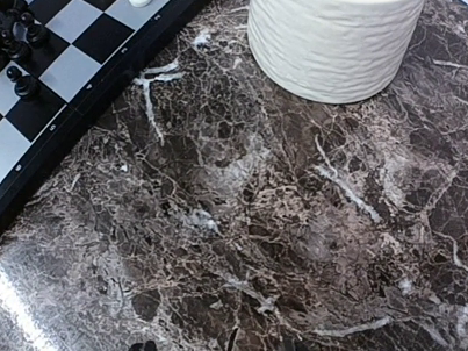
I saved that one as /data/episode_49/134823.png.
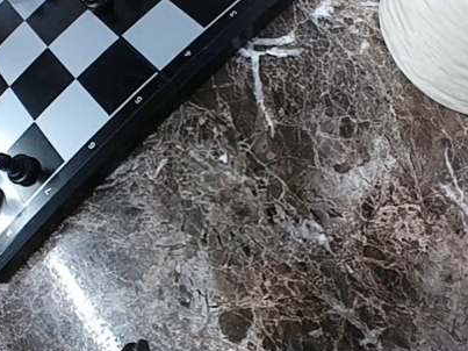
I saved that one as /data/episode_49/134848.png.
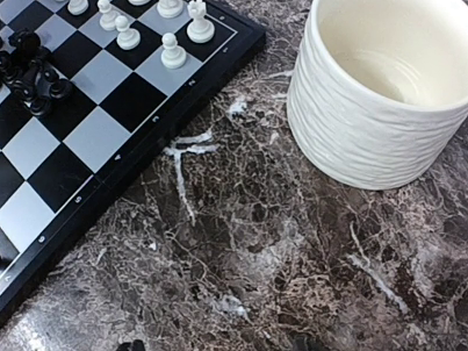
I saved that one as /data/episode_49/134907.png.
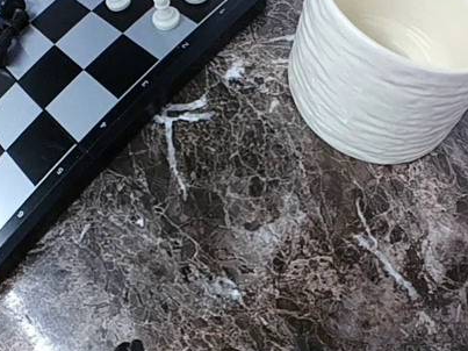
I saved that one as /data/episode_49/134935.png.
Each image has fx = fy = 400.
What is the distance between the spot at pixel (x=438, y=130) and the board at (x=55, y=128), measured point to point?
Close to 19.7 cm.

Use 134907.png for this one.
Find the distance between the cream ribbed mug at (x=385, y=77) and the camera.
Somewhere near 22.1 cm.

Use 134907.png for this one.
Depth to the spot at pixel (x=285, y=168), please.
Around 23.3 cm.

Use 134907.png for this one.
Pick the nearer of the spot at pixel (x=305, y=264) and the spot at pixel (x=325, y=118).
Going with the spot at pixel (x=325, y=118).

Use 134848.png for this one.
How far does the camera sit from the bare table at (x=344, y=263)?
17.7 cm, roughly.

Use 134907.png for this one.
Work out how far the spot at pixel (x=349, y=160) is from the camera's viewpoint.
19.9 cm from the camera.

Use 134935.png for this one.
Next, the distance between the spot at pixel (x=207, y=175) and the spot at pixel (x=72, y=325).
Just about 10.7 cm.

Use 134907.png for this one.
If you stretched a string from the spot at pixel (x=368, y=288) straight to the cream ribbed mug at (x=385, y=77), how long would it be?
Estimated: 12.2 cm.

